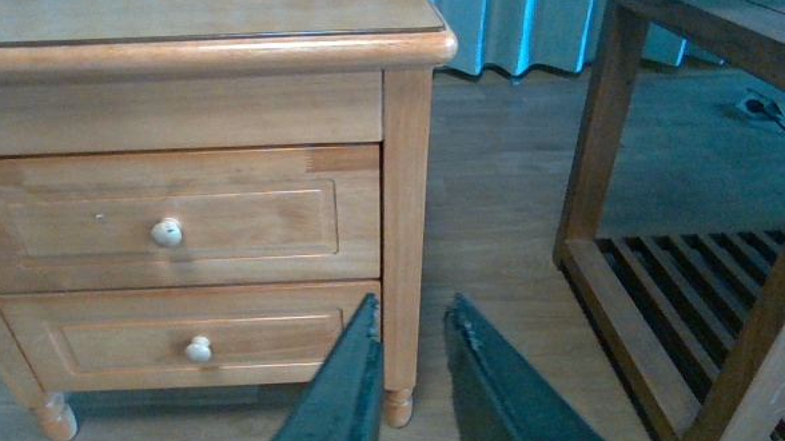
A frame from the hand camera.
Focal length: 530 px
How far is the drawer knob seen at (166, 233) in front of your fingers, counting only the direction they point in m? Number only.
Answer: 0.292
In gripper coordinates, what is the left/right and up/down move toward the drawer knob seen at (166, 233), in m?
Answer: left by 0.172 and down by 0.188
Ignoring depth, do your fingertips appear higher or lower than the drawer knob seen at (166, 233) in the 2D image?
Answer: lower
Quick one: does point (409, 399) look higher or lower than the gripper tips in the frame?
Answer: lower
